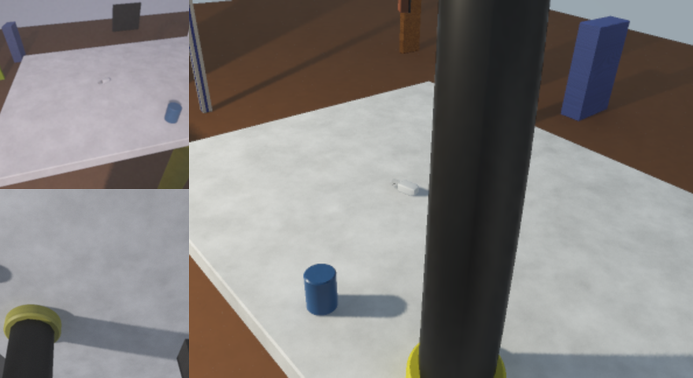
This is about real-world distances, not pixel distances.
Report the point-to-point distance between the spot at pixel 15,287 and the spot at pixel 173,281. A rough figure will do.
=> Around 22 centimetres
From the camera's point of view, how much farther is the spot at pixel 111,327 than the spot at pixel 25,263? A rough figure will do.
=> Around 10 centimetres
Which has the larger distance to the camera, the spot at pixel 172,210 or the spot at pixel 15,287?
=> The spot at pixel 15,287
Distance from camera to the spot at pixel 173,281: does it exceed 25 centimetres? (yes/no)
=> Yes
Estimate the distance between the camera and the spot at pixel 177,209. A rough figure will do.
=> Around 38 centimetres
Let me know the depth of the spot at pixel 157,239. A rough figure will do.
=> Around 41 centimetres
